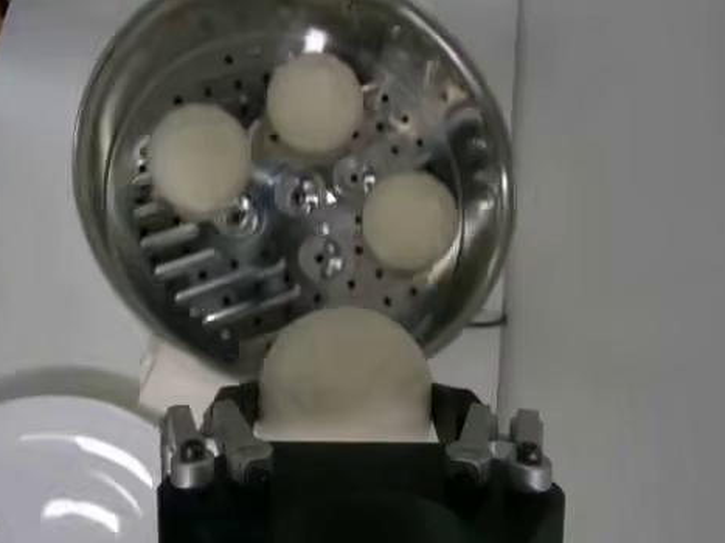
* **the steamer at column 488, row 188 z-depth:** 15 inches
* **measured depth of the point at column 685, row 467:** 14 inches
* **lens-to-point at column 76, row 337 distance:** 18 inches
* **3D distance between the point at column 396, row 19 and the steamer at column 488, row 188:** 6 inches
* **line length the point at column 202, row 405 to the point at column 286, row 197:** 7 inches
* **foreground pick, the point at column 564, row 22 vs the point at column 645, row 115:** the point at column 645, row 115
